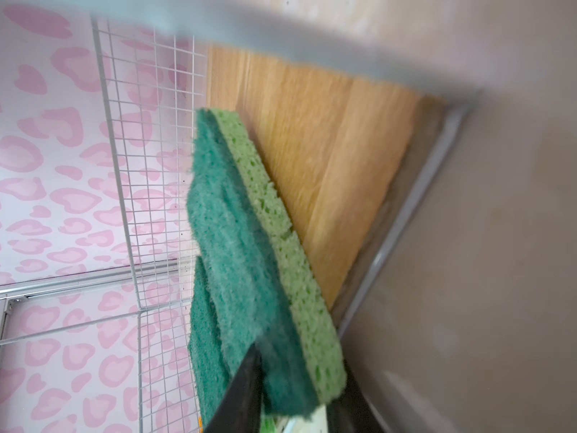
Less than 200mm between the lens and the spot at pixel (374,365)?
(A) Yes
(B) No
(A)
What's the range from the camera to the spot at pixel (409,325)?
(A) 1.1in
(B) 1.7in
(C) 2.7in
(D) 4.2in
(C)
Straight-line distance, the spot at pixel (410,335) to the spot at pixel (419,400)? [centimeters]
1.7cm.
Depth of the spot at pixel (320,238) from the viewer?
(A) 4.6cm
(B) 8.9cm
(B)
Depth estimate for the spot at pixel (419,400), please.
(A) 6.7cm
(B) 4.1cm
(A)
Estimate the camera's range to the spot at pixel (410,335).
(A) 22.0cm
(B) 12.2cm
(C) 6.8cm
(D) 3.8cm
(C)
